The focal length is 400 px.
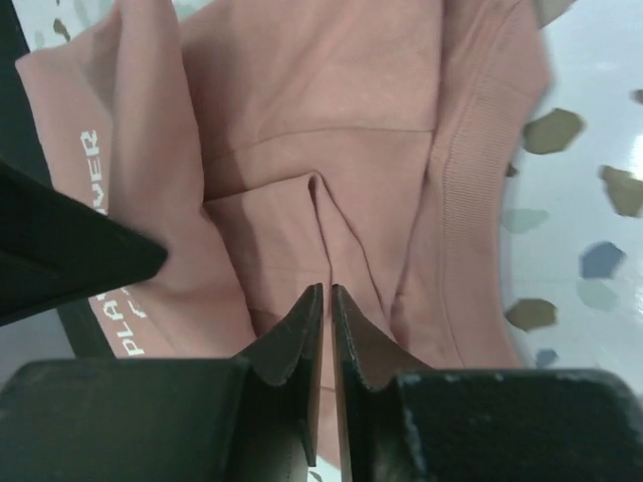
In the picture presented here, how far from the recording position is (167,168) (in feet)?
0.531

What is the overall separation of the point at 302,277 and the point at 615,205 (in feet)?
0.455

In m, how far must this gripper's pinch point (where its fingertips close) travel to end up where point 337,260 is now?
0.046

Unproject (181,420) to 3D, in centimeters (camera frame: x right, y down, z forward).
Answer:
(-1.2, 1.4, 3.1)

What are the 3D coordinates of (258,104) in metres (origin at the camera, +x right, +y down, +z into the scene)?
(-0.035, -0.070, 0.195)

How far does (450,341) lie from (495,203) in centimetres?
6.7

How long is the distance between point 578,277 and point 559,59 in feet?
0.252

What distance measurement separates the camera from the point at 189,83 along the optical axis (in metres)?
0.208

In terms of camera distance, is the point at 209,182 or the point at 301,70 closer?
the point at 301,70

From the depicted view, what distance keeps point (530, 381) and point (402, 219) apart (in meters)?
0.142

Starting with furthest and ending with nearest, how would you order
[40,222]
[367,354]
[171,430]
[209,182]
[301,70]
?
[209,182] > [301,70] > [40,222] > [367,354] > [171,430]

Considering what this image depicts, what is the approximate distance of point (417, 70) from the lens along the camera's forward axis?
148 mm

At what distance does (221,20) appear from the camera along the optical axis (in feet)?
0.624

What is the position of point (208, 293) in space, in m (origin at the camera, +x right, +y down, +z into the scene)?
(-0.057, 0.022, 0.187)

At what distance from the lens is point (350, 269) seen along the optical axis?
19.2 centimetres

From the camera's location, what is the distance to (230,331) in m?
0.196

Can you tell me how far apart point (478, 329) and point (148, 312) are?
5.89 inches

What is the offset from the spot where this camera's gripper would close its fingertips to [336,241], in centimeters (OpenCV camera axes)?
(0.5, -2.1, 4.2)

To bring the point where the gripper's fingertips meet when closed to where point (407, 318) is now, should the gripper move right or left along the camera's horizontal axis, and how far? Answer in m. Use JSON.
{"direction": "right", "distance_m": 0.039}

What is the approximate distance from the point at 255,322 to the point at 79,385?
202 millimetres

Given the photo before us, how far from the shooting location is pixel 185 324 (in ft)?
0.598

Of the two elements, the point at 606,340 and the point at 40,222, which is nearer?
the point at 40,222

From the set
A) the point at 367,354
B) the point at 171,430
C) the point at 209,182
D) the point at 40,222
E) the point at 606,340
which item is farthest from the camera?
the point at 209,182

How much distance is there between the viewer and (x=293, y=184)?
0.193 m

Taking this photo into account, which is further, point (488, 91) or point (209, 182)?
point (209, 182)

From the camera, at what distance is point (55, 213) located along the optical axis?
0.129m

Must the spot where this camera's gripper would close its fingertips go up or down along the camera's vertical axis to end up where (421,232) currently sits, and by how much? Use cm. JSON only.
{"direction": "up", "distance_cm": 2.4}
